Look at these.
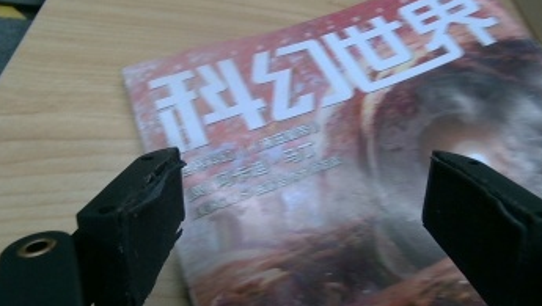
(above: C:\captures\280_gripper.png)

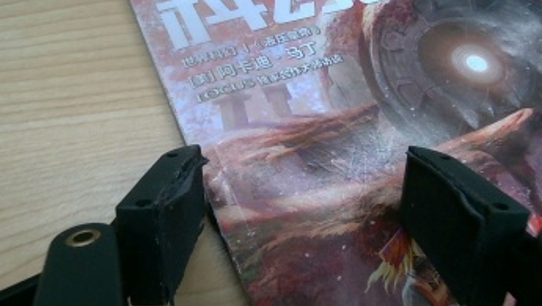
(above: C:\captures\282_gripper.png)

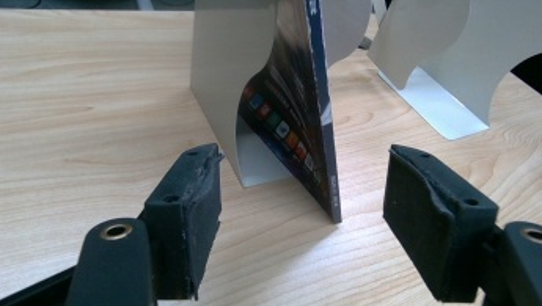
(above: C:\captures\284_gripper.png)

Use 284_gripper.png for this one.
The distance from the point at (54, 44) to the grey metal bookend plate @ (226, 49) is 0.221 m.
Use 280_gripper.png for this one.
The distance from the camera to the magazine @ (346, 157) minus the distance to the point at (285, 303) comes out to 0.031 m.
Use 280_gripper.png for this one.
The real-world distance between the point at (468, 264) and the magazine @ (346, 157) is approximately 0.073 m.
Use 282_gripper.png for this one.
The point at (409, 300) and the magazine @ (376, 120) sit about 0.055 m from each other.
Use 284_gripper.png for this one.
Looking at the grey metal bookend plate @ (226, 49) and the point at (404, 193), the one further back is the grey metal bookend plate @ (226, 49).
